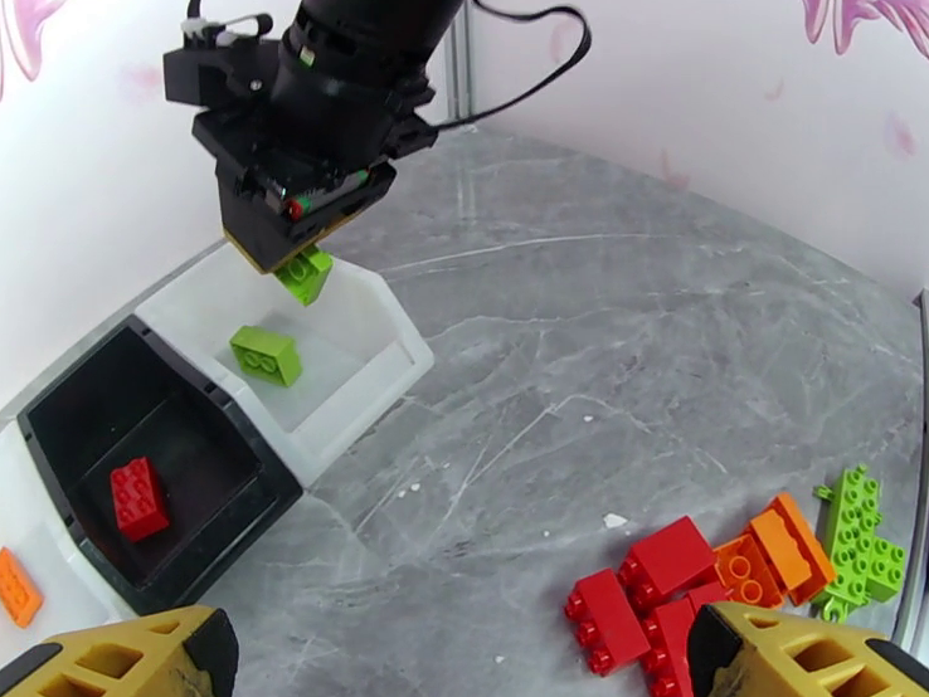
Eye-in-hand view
Input: Give the along-axis distance from the fingertip plane to the orange brick near (820,569).
A. 9 centimetres
B. 1 centimetre
C. 4 centimetres
D. 2 centimetres
Output: A
Input: Where is the orange brick near (820,569) left-right relative to the gripper fingers, and how far?
A. 19 centimetres to the left
B. 19 centimetres to the right
Output: B
